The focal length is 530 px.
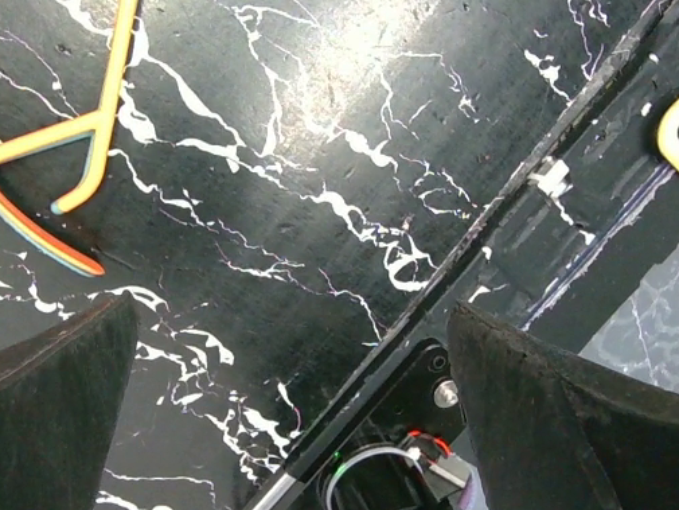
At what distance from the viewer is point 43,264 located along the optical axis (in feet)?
0.813

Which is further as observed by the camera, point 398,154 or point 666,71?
point 666,71

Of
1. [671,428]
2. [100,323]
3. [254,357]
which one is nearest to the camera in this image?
[671,428]

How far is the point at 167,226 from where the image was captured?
261 millimetres

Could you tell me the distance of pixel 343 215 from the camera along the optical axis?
29.0cm

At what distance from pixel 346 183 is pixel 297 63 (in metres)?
0.067

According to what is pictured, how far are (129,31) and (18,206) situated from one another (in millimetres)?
97

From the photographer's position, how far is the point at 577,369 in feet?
0.321

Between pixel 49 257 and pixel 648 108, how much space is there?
352 mm

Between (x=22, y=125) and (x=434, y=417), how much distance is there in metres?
0.297

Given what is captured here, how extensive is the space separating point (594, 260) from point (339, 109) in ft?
0.664

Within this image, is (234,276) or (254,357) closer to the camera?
(234,276)

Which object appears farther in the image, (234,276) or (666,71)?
(666,71)

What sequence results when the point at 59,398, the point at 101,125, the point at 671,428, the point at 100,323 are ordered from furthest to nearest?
the point at 101,125 → the point at 100,323 → the point at 59,398 → the point at 671,428

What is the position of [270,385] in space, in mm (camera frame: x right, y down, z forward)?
(-41, 77, 311)

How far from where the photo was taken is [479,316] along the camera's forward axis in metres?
0.130

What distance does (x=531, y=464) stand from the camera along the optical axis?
9.9 cm

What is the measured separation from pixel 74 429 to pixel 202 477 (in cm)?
23.6

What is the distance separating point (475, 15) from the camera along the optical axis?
0.276 metres

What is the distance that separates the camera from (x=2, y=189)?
23.1 centimetres

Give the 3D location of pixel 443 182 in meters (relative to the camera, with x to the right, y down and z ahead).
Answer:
(0.058, -0.041, 0.302)

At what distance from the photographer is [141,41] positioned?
9.05 inches

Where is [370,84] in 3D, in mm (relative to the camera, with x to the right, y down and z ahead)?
(16, -87, 270)
